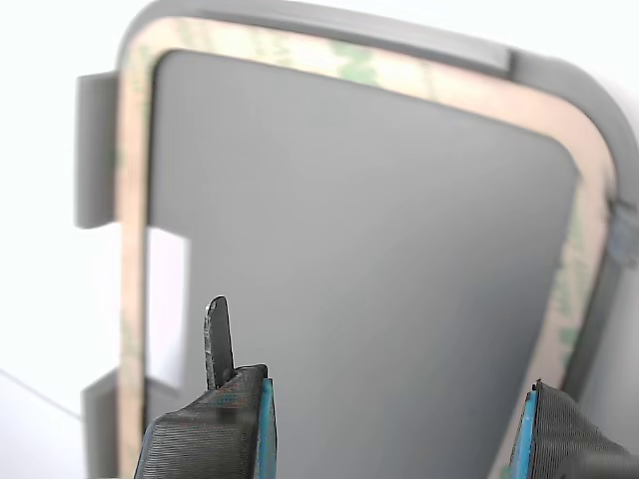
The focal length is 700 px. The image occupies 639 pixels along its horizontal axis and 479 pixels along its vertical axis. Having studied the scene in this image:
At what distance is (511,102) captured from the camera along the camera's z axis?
178 mm

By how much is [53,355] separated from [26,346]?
22 millimetres

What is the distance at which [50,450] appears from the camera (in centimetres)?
37.9

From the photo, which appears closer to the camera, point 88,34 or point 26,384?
point 88,34

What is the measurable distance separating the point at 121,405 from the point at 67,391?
0.096m

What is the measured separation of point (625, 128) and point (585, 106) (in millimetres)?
13

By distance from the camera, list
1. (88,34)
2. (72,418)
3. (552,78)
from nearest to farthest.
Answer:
(552,78) → (88,34) → (72,418)

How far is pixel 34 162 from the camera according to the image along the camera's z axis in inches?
11.94

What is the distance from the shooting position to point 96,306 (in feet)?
1.045

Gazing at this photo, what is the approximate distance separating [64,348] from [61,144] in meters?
0.112

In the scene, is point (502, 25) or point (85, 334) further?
point (85, 334)

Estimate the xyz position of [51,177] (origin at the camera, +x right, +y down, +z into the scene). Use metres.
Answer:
(-0.134, -0.038, 0.303)

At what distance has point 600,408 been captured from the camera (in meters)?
0.254

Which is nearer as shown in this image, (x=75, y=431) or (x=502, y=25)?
(x=502, y=25)

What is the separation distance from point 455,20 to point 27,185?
218 millimetres

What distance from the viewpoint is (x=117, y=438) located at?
0.919 ft

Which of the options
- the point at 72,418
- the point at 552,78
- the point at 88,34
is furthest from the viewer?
the point at 72,418

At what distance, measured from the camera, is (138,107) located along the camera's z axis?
22.0cm

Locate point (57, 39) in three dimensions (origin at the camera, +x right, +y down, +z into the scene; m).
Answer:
(-0.124, -0.098, 0.274)

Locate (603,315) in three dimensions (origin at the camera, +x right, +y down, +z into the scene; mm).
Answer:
(81, 18, 190)

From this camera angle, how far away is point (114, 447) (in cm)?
28.0

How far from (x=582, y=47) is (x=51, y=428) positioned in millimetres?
348

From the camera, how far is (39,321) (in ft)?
1.111
